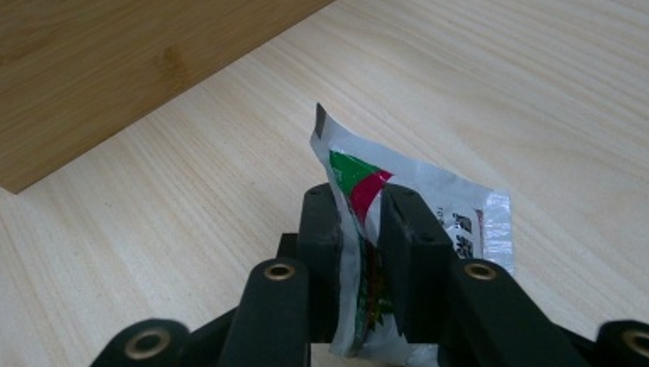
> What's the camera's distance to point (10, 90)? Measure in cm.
12.9
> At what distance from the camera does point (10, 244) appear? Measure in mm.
140
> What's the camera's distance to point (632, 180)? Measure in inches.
5.4
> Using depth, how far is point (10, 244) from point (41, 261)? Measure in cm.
1.7
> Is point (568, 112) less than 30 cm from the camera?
yes
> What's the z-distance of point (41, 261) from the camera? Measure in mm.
136
